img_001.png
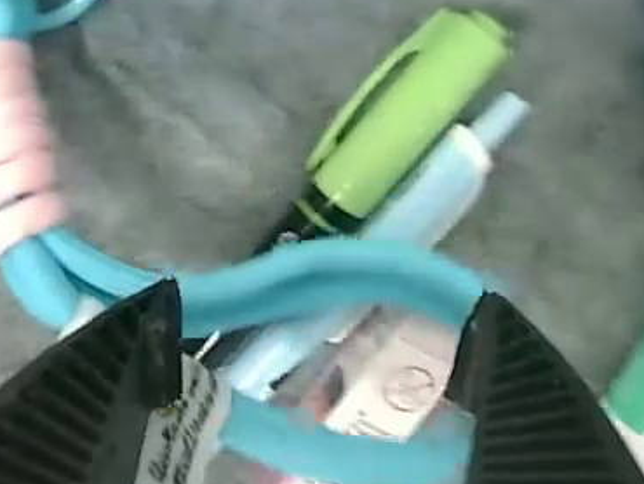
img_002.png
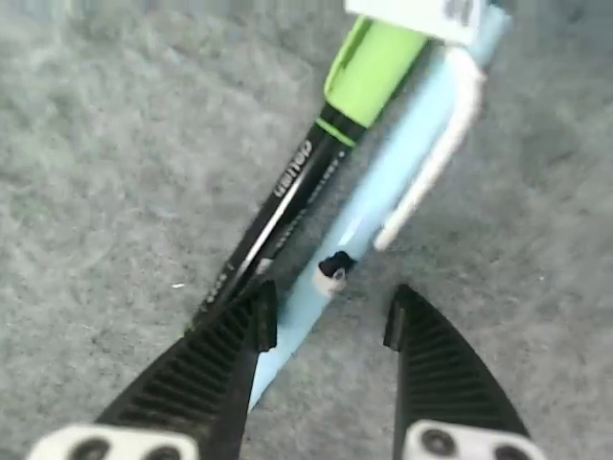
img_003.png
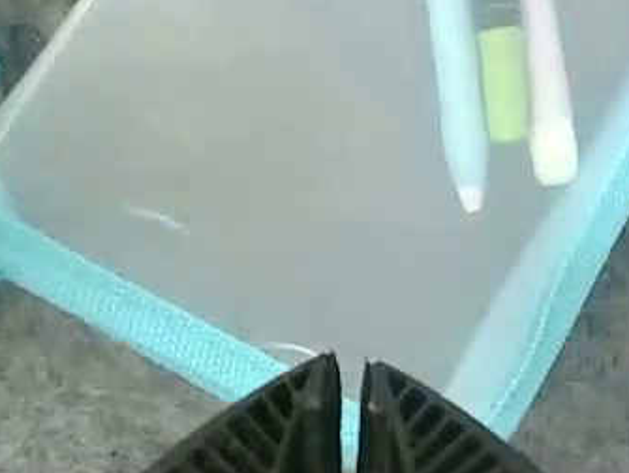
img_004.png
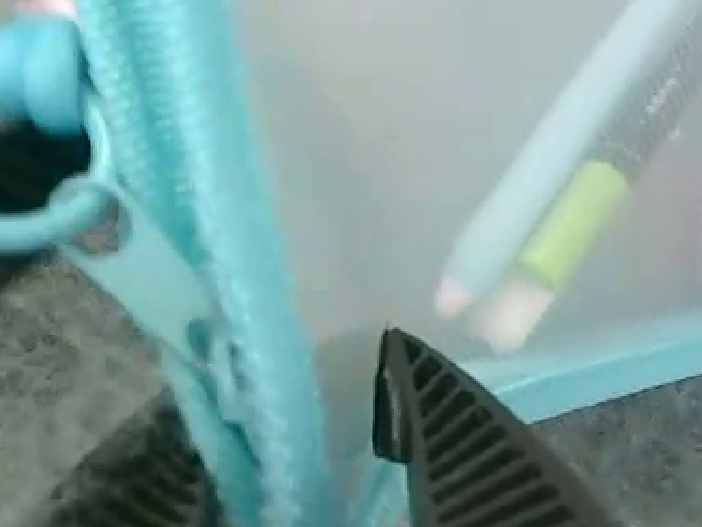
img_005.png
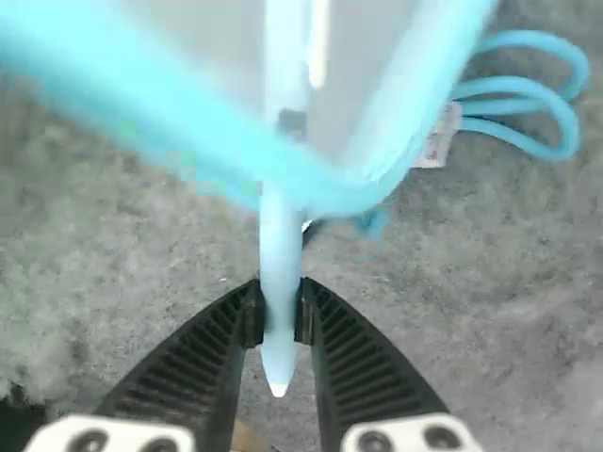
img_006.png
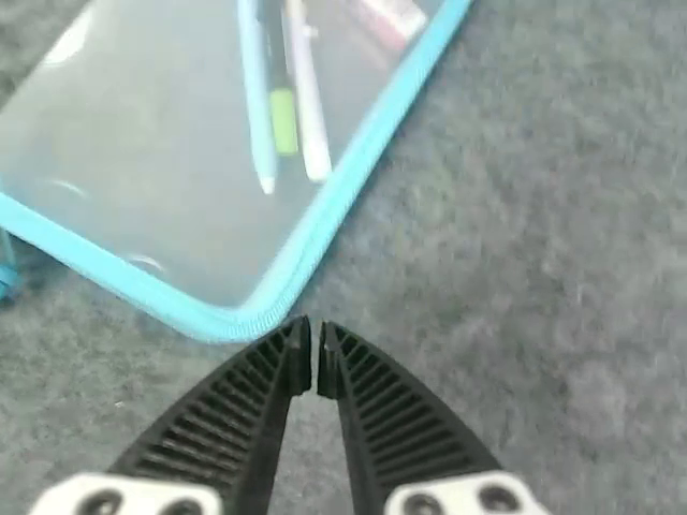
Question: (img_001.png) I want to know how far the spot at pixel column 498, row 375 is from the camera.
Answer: About 4.4 inches

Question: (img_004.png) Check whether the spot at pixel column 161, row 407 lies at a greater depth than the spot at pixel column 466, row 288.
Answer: No

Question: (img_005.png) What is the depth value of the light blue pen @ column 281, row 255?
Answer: About 4.8 inches

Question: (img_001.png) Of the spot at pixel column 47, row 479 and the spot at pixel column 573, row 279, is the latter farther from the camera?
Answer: Yes

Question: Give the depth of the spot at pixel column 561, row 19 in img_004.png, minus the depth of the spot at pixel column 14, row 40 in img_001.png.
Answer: 2.0 inches

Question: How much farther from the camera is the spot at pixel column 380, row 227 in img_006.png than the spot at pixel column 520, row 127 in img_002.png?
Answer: 4.2 inches

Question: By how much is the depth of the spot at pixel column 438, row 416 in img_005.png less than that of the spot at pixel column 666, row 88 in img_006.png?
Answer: 6.8 inches

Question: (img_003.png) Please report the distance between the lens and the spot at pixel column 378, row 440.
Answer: About 4.7 inches

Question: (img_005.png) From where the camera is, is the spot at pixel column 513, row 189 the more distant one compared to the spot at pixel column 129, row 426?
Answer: Yes

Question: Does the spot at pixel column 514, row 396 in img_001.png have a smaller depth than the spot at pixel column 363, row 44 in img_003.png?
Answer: Yes

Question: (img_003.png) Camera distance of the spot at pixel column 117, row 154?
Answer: About 8.4 inches

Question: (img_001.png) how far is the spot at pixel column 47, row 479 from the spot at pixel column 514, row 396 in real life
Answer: About 2.3 inches

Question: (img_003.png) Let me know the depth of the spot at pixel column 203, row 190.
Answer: About 8.4 inches

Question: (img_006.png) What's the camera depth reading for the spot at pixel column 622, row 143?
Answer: About 9.6 inches

